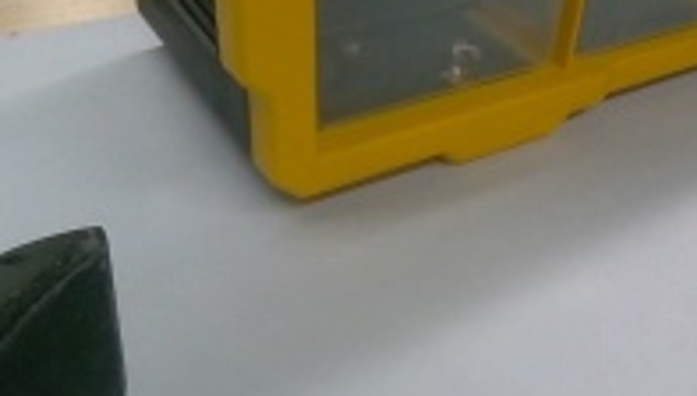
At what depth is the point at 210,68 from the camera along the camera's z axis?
11.30 inches

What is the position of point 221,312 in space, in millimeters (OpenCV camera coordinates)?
(-38, 35, 237)

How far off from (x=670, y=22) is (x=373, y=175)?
0.164 m

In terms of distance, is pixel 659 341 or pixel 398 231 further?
pixel 398 231

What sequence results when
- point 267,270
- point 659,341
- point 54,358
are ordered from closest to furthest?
point 54,358
point 659,341
point 267,270

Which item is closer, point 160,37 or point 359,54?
point 359,54

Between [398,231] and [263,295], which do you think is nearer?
[263,295]

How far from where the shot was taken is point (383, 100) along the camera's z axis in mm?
280

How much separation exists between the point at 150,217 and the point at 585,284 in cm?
15.0

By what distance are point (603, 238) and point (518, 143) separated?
59mm

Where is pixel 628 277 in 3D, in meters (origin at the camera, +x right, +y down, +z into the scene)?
(0.094, 0.027, 0.251)

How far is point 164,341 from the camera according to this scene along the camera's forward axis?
227 millimetres

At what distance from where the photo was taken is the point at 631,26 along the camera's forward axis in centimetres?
32.5

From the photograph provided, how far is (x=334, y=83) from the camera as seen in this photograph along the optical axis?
26.4cm

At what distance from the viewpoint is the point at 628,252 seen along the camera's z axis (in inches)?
10.25

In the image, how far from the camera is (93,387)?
8.3 centimetres

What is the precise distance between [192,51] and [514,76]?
0.126 meters

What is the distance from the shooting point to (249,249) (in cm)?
25.9

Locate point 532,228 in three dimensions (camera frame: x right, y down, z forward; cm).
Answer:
(6.6, 1.1, 26.9)

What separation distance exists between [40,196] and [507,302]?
0.167 m

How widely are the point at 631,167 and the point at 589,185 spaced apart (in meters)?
0.023

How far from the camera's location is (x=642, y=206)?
0.918 ft

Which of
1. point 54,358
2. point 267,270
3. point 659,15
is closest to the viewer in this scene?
point 54,358
